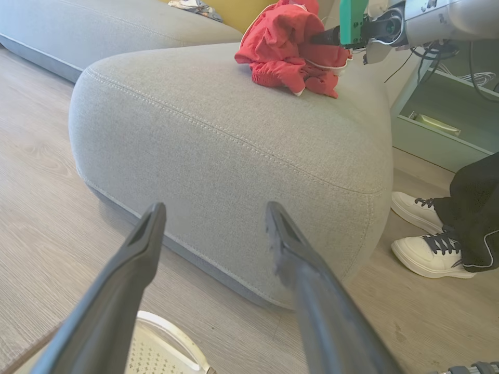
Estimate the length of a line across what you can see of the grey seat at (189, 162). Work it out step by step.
Physical size ~ 54.0 cm
Endpoints: (70, 142), (390, 196)
Size in the image = sqrt((390 - 70)**2 + (196 - 142)**2) = 325 px
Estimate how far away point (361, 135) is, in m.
0.379
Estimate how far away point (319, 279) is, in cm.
6.7
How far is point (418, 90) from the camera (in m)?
1.303
